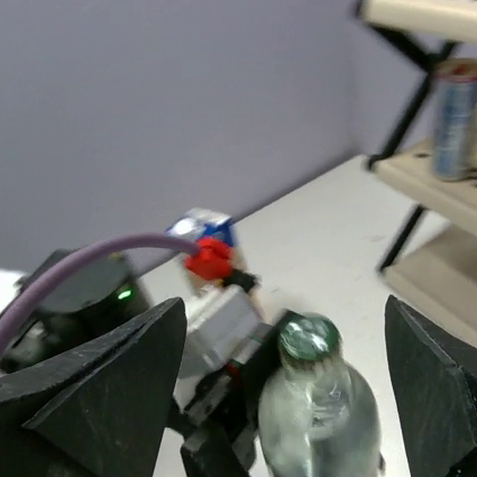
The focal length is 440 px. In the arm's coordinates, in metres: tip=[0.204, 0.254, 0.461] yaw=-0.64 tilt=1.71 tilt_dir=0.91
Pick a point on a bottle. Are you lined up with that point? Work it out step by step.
Bottle: pixel (318, 416)
Where the gripper would land if it went straight down: (317, 421)
Offset right in the image ≈ 0.000 m
Offset up in the image ≈ 0.003 m
Image right, in the arm's axes = (cos(yaw), sin(yaw)) = (cos(-0.64), sin(-0.64)) = (0.802, -0.597)
Image up, in the arm's axes = (-sin(yaw), cos(yaw)) = (0.597, 0.802)
Move = offset right × image right + offset up × image up = 0.000 × (0.802, -0.597) + 0.003 × (0.597, 0.802) = (0.002, 0.002) m
Goal = tip + move = (0.204, 0.254) + (0.002, 0.002) = (0.206, 0.256) m
Distance to move = √(0.002² + 0.002²) = 0.003 m
Lined up (within 0.02 m)? 0.003 < 0.02, so yes
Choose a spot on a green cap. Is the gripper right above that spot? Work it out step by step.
Green cap: pixel (310, 338)
Where the gripper would land if it went straight down: (317, 421)
Offset right in the image ≈ 0.003 m
Offset up in the image ≈ 0.021 m
Image right, in the arm's axes = (cos(yaw), sin(yaw)) = (cos(-0.64), sin(-0.64)) = (0.802, -0.597)
Image up, in the arm's axes = (-sin(yaw), cos(yaw)) = (0.597, 0.802)
Move = offset right × image right + offset up × image up = 0.003 × (0.802, -0.597) + 0.021 × (0.597, 0.802) = (0.015, 0.015) m
Goal = tip + move = (0.204, 0.254) + (0.015, 0.015) = (0.219, 0.269) m
Distance to move = √(0.015² + 0.015²) = 0.021 m
Lined up (within 0.02 m)? 0.021 ≥ 0.02, so no
